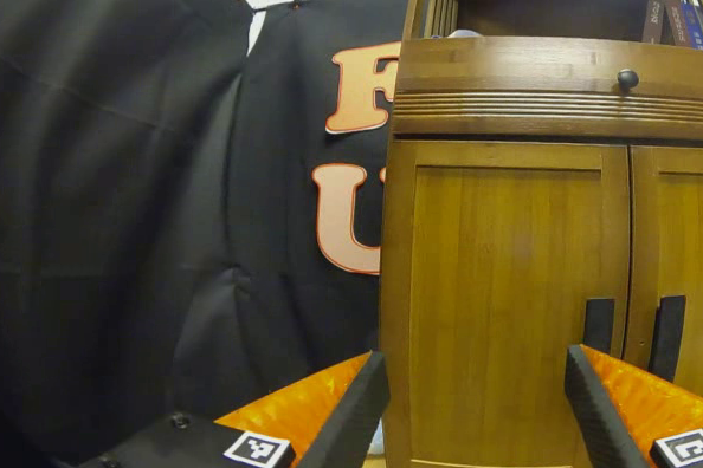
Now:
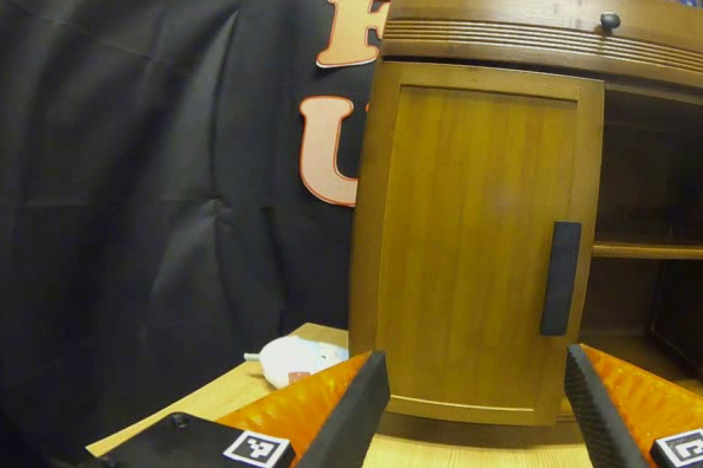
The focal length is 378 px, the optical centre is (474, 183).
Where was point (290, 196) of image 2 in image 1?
[309, 264]
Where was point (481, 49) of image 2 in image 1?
[496, 121]
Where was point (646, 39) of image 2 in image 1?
[665, 94]
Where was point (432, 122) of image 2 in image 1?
[452, 204]
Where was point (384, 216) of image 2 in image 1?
[410, 303]
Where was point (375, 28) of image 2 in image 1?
[383, 91]
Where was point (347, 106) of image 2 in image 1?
[360, 174]
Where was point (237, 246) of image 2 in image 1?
[258, 312]
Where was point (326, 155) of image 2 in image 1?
[342, 224]
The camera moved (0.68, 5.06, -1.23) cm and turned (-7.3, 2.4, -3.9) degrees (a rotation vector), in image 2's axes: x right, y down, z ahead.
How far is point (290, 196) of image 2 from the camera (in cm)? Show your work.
In image 1: (309, 264)
Lens distortion: too large to triangulate
Depth ≈ 96.5 cm
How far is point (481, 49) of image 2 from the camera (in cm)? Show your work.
In image 1: (496, 121)
Lens distortion: too large to triangulate
Depth ≈ 43.9 cm
